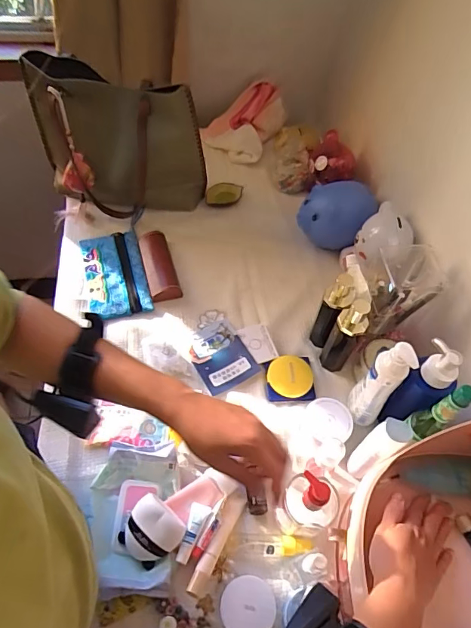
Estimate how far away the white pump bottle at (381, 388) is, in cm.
66.6
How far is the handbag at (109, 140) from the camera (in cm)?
88.8
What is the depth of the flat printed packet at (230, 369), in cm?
78.9
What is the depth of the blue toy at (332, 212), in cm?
94.1
